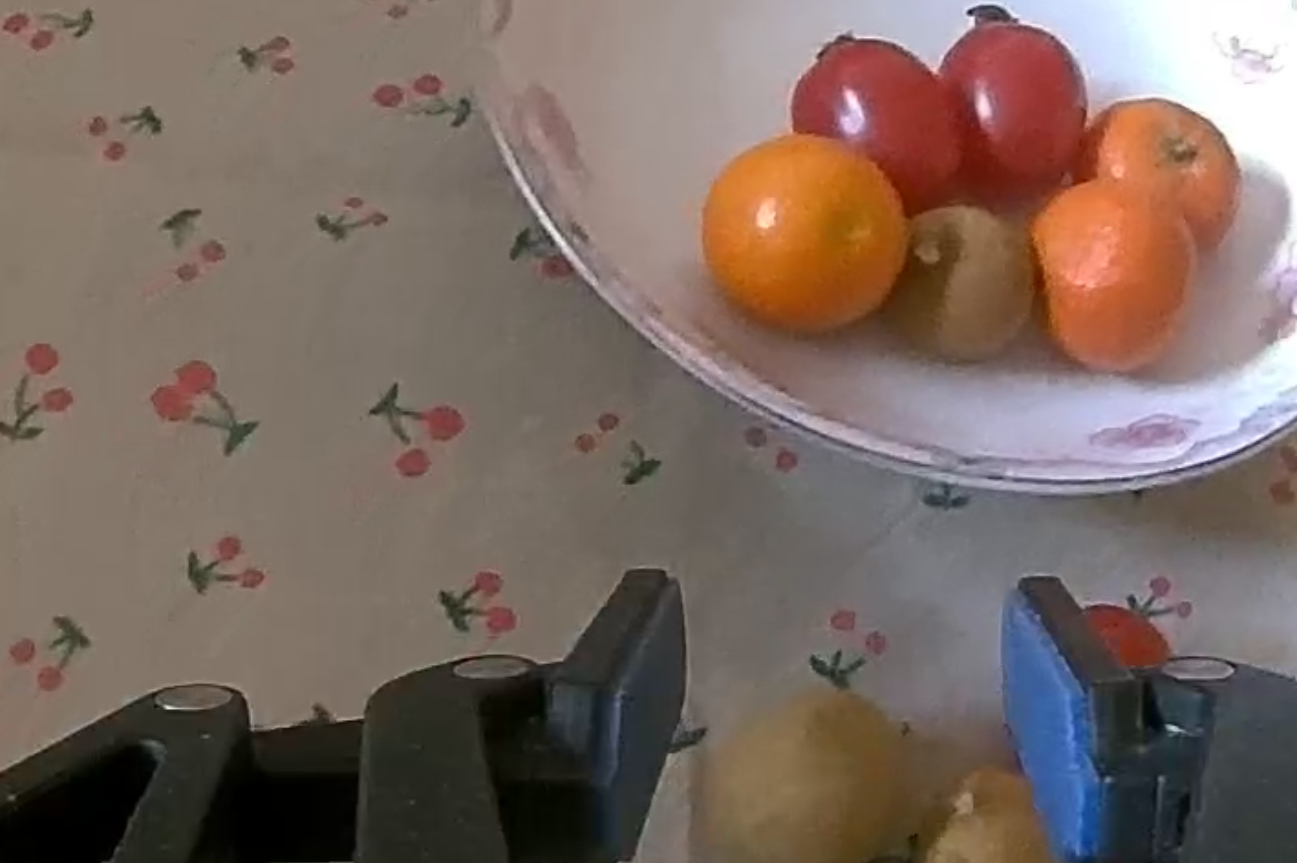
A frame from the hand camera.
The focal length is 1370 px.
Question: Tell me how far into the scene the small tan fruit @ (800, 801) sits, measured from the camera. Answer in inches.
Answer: roughly 7.3 inches

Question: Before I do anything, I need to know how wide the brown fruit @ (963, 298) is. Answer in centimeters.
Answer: roughly 2.4 centimeters

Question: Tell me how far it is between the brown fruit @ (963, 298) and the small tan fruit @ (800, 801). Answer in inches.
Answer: roughly 3.5 inches

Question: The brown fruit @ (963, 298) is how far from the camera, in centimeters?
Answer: roughly 23.3 centimeters

